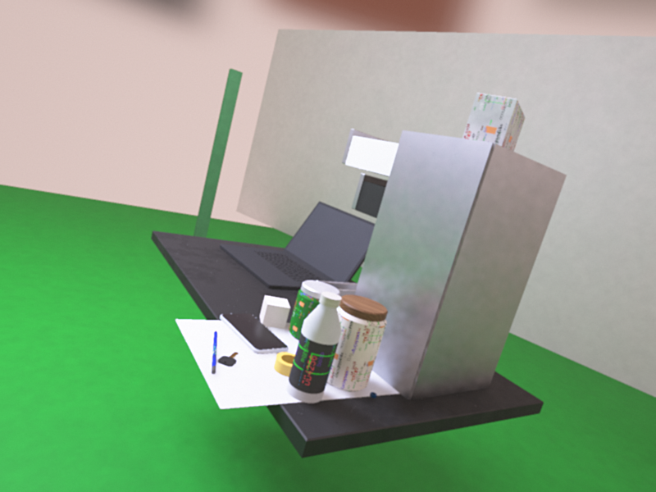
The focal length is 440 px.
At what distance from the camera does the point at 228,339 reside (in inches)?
30.31

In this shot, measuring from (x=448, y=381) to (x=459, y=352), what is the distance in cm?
5.8

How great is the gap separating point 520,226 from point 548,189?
0.088 meters

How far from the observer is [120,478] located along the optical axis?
3.988 feet

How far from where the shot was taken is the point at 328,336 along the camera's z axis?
62.2 centimetres

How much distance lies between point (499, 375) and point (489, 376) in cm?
11.3

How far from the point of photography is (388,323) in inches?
30.89

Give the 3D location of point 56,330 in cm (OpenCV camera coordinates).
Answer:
(-116.1, 36.4, 187.0)

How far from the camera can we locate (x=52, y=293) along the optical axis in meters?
2.195

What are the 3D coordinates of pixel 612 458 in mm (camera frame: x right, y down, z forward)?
(1357, 1016, 2083)

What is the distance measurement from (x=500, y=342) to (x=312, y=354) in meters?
0.418

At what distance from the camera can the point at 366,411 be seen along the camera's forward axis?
663 millimetres

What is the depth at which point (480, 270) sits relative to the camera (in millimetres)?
731

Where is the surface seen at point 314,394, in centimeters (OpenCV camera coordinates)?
(-2.0, 21.8, 64.1)

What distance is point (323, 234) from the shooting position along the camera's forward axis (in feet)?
4.700

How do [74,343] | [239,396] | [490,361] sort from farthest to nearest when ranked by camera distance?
1. [74,343]
2. [490,361]
3. [239,396]

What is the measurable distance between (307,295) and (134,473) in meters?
0.859

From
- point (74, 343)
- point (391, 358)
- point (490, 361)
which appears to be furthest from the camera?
point (74, 343)

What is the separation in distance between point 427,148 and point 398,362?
0.375 metres

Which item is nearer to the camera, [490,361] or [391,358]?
[391,358]

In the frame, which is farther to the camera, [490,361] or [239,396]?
[490,361]

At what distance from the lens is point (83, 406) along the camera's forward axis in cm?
145.8
